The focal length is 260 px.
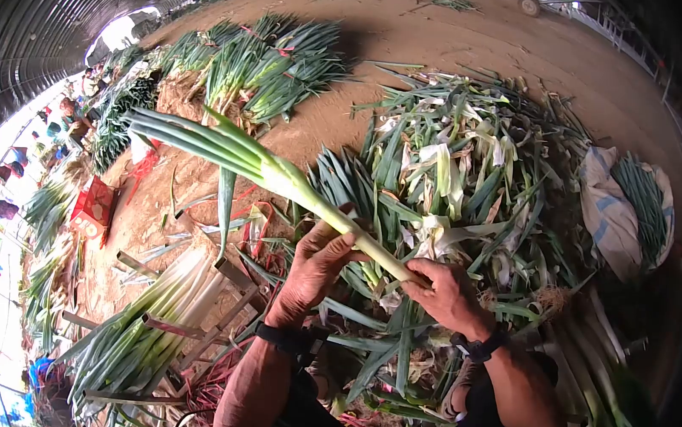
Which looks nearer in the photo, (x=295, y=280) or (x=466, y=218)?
(x=295, y=280)

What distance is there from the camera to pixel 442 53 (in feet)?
5.545

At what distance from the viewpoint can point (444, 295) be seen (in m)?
0.315

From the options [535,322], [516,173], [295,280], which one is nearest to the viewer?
[295,280]

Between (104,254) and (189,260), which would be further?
(104,254)

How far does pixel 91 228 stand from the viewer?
1.214m

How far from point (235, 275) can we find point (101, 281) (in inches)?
49.15

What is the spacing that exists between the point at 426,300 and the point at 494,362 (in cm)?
13.7

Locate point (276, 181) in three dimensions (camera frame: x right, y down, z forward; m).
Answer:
(-0.087, -0.043, 0.345)

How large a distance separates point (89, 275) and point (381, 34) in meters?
3.125

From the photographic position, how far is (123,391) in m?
0.439

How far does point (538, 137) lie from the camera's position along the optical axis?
0.896 meters

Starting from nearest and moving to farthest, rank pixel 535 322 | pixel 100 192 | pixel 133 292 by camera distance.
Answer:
pixel 535 322 → pixel 133 292 → pixel 100 192

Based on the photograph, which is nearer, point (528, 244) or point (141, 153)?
point (528, 244)

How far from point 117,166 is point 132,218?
0.963 meters

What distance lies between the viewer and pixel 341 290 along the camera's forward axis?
0.861 meters

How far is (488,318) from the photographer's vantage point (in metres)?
0.286

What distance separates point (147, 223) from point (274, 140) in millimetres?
918

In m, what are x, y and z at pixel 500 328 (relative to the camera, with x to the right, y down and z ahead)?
(0.212, 0.147, 0.272)

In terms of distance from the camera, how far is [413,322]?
0.680 m

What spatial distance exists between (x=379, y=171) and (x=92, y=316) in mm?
1801

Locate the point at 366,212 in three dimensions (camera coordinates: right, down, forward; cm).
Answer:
(9.2, -0.5, 94.2)

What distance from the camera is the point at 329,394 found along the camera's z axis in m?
0.642
